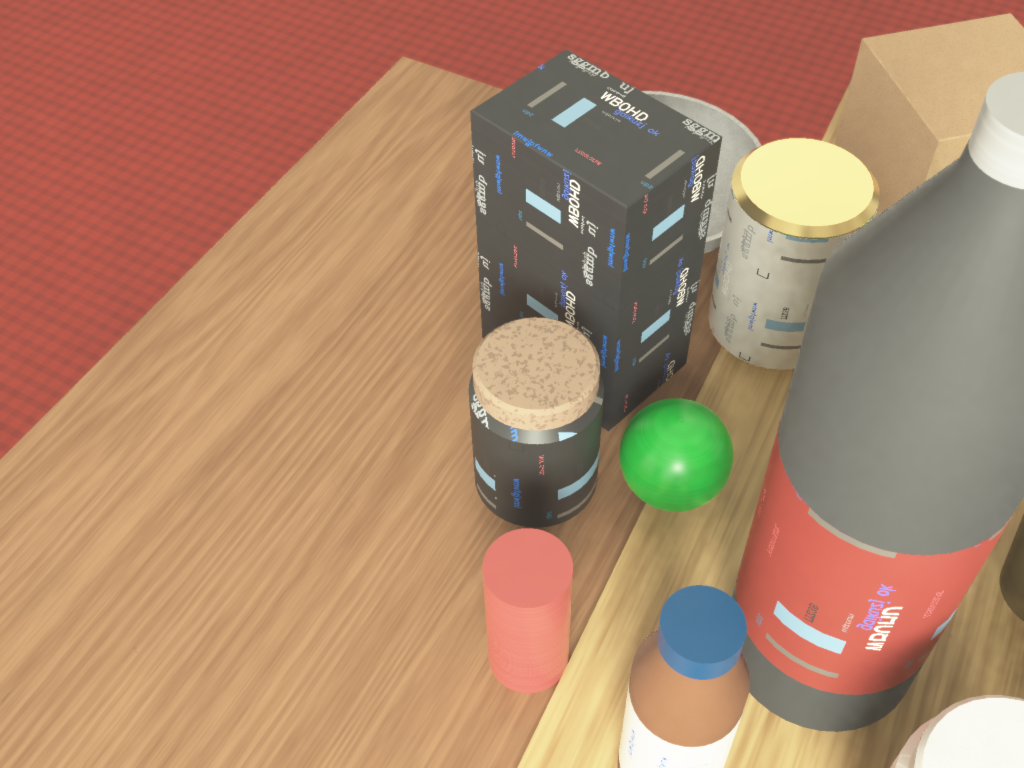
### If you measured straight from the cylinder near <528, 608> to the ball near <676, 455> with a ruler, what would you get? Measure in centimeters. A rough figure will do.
12

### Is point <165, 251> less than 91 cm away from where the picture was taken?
No

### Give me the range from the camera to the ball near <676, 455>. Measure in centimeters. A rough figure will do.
55

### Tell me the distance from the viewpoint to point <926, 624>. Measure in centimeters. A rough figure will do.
45

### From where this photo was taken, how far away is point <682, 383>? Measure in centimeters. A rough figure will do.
65

